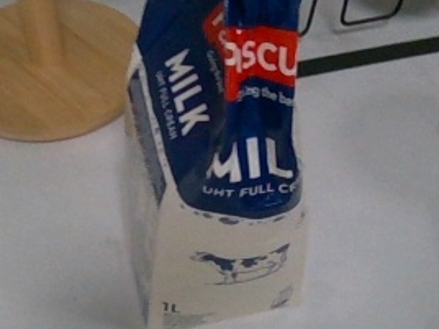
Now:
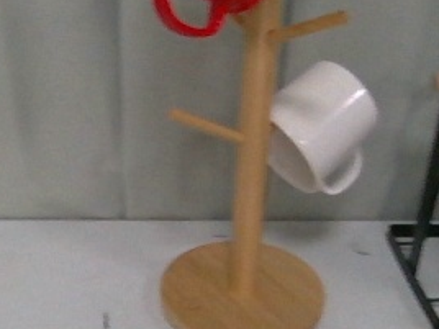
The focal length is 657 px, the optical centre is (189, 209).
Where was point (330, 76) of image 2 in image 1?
out of view
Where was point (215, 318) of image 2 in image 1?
[14, 102]
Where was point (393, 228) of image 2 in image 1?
out of view
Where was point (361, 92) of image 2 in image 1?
out of view
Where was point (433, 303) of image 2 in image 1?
hidden
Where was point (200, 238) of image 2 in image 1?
out of view
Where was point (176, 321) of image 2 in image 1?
out of view
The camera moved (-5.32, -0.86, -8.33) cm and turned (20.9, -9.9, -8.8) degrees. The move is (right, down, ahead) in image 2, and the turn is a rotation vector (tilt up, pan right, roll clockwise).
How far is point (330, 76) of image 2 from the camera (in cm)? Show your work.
In image 1: out of view, so can't triangulate
Depth: about 44.4 cm
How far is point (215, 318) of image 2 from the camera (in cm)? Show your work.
In image 1: (14, 102)
Lens distortion: small
Without the rotation = (14, 102) rotated by (-20.9, 9.9, 8.8) degrees = (131, 327)
Disparity in x = 131 - 215 = -84 px
Pixels from centre = 131 - 189 = -58 px
Depth = (focal length * move right - pixels from centre * move ahead) / disparity = (657 * (-5.32) - (-58) * (-8.33)) / (-84) = (-3495.24 - 483.14) / (-84) = -3978.38 / (-84) = 47.4 cm
